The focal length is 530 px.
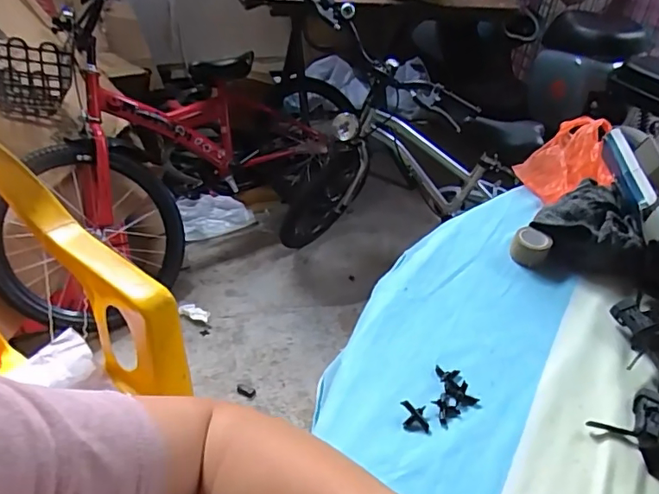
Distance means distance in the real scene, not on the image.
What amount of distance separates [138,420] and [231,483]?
62 millimetres

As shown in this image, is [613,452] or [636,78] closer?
[613,452]

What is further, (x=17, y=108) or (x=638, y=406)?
(x=17, y=108)

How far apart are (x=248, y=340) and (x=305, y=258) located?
0.41m

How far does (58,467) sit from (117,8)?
2628 millimetres

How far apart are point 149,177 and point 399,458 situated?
4.861 ft

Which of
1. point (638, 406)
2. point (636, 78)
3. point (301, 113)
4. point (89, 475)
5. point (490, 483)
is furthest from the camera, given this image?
point (301, 113)

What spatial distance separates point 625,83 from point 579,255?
1.65 metres

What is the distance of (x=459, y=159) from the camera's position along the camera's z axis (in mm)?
1597

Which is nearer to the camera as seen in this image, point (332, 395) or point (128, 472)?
point (128, 472)

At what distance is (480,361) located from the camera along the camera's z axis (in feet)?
1.39

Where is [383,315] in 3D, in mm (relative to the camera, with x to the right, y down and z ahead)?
(50, 62, 469)

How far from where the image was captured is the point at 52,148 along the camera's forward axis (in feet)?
5.06

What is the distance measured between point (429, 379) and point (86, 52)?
1.76 metres

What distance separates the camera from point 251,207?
2128 millimetres

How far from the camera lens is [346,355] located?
0.44m

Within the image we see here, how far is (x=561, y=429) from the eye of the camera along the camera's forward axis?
14.81 inches

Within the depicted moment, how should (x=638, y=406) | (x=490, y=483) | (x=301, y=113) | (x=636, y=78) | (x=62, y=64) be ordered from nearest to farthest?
1. (x=490, y=483)
2. (x=638, y=406)
3. (x=62, y=64)
4. (x=636, y=78)
5. (x=301, y=113)

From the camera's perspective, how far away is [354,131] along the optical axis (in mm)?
1516

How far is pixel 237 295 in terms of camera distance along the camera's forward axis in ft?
5.55

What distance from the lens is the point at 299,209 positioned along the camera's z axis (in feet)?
6.05

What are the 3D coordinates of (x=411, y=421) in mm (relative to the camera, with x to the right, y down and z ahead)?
(61, 129, 381)

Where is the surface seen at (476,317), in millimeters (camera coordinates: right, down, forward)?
(133, 64, 463)
